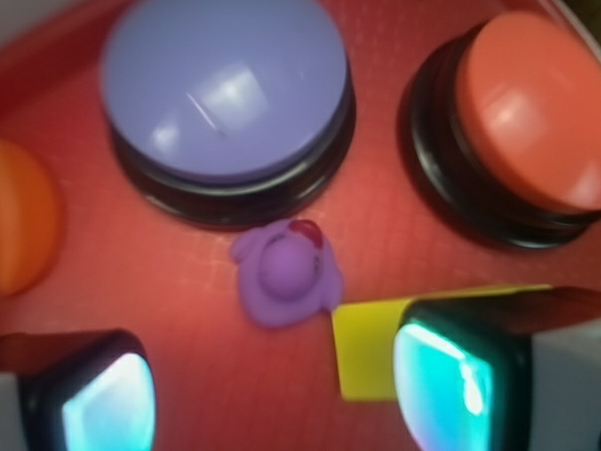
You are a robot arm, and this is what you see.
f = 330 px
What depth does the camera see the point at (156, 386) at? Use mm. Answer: 102 millimeters
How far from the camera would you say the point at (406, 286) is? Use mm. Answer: 117 millimeters
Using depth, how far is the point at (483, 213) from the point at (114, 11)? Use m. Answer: 0.15 meters
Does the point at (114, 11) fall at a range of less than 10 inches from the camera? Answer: yes
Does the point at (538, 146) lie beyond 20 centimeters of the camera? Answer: no
